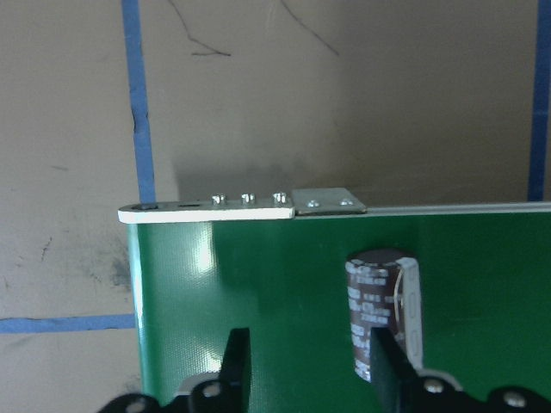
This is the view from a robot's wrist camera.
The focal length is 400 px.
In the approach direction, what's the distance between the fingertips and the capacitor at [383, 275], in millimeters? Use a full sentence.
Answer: The forward offset of the capacitor from the gripper's fingertips along the gripper's axis is 16 millimetres.
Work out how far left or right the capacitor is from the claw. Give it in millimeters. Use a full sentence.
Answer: The horizontal offset in the image from the tool tip to the capacitor is 34 millimetres right.
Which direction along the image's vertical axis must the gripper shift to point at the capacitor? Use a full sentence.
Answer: The gripper, to aim squarely at the capacitor, must move in the image up.
